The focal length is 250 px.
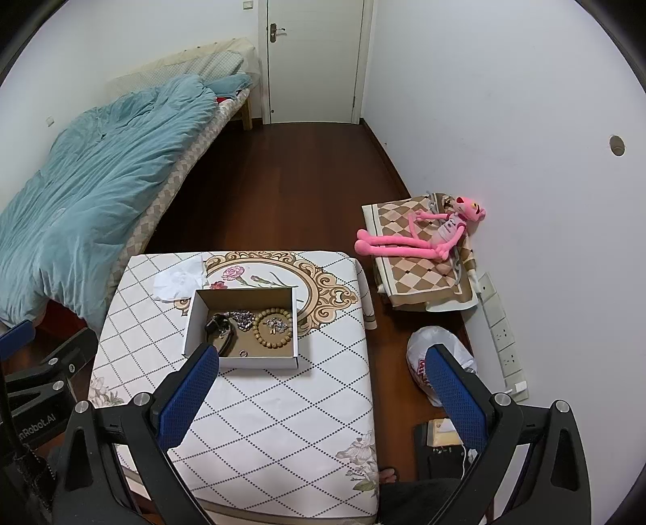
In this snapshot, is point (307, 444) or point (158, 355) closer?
point (307, 444)

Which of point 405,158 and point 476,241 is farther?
point 405,158

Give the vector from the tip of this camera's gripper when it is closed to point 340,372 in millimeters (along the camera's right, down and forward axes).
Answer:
(32, 129, 267)

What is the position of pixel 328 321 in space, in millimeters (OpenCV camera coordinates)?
(13, 86, 453)

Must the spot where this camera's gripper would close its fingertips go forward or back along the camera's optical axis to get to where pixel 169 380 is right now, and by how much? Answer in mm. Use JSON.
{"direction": "back", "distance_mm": 53}

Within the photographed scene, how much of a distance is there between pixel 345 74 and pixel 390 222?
69.44 inches

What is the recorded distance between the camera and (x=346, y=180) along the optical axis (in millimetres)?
1510

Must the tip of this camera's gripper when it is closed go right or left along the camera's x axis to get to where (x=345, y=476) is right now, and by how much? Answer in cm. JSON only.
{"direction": "right", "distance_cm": 3.7}

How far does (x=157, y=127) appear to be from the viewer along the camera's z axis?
0.802m

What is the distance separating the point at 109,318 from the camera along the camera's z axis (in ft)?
1.352

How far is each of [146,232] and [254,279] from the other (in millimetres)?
437

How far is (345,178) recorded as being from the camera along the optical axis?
1.523 metres

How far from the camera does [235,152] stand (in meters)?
1.716

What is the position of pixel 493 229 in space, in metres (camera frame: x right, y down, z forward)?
(0.566, -0.148, 0.665)

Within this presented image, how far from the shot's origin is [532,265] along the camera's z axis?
0.502 meters

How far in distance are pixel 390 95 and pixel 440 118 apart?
0.737 meters

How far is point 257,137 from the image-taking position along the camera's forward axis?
6.219ft

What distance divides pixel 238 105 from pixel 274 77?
0.679 meters

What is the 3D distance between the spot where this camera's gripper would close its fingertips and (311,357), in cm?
30.3

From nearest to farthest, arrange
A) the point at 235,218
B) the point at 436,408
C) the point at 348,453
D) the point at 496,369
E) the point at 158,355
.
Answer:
1. the point at 348,453
2. the point at 158,355
3. the point at 496,369
4. the point at 436,408
5. the point at 235,218

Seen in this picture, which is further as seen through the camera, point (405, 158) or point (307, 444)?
point (405, 158)

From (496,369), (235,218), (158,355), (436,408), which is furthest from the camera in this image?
(235,218)

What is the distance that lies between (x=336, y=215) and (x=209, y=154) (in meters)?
1.252

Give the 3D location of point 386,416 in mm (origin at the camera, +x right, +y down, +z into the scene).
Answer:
(222, 484, 729)

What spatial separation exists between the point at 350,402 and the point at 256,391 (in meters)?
0.154

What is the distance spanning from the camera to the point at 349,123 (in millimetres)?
2157

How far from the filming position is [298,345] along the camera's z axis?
423 millimetres
